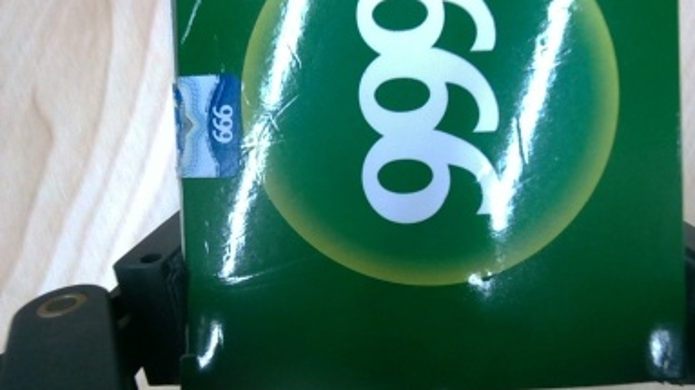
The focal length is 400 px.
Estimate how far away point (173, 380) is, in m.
0.074
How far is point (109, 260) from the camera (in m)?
0.137
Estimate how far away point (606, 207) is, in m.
0.067
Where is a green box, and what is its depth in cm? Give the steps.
Position in the image: (430, 151)
Edges: (184, 195), (681, 195)
Size in pixels = 681 - 184 = 497 px
True size ~ 8.6 cm
Distance = focal length * true size / size in pixels = 400 * 8.6 / 497 = 6.9 cm
